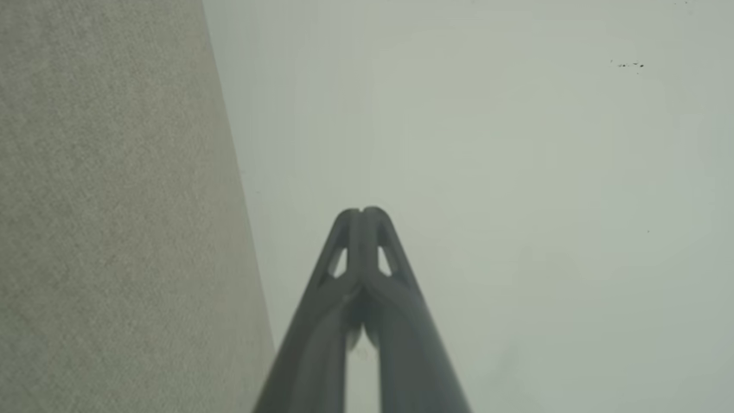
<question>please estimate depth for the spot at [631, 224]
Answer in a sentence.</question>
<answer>The range from the camera to the spot at [631, 224] is 66.1 cm.</answer>
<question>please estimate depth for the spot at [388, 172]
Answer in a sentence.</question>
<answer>The range from the camera to the spot at [388, 172] is 67.1 cm.</answer>
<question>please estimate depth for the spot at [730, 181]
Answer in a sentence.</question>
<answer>The range from the camera to the spot at [730, 181] is 61.6 cm.</answer>
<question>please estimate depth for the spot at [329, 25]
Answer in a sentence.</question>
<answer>The range from the camera to the spot at [329, 25] is 53.9 cm.</answer>
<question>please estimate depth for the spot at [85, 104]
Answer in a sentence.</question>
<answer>The range from the camera to the spot at [85, 104] is 20.0 cm.</answer>
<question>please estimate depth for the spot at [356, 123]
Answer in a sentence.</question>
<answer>The range from the camera to the spot at [356, 123] is 62.1 cm.</answer>
